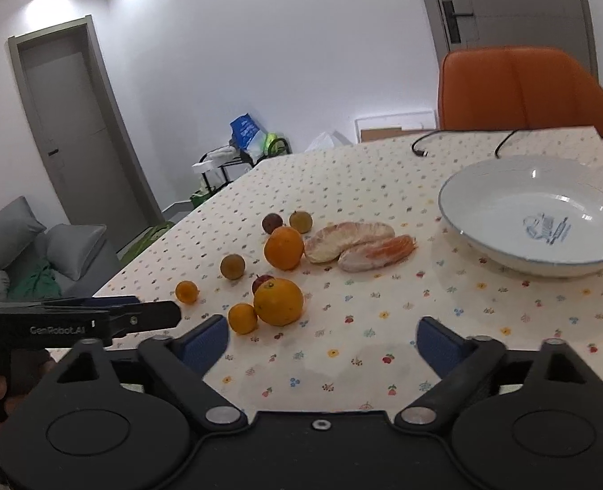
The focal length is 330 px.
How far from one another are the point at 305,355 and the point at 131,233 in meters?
2.905

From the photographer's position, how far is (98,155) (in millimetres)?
2354

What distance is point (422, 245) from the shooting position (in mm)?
295

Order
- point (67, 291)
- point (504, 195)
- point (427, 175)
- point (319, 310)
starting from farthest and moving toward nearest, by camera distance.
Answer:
point (67, 291), point (427, 175), point (504, 195), point (319, 310)

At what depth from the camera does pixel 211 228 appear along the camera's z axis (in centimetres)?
48.4

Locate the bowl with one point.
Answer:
(455, 217)

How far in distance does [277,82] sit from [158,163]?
1.435m

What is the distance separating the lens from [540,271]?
0.618 feet

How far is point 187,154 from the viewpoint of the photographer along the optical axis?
8.288 feet

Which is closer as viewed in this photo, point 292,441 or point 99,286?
point 292,441

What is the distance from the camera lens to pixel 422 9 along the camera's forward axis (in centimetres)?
130.0

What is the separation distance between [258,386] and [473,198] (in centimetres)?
26.6

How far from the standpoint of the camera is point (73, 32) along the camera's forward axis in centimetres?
190.1

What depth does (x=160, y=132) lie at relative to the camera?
2513 mm

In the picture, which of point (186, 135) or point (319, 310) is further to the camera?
point (186, 135)

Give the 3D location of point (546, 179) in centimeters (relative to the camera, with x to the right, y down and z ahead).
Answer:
(26.8, -7.2, 29.1)

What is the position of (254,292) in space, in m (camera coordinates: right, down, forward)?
(-0.042, 0.042, 0.294)

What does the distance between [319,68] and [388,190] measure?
1.612 meters
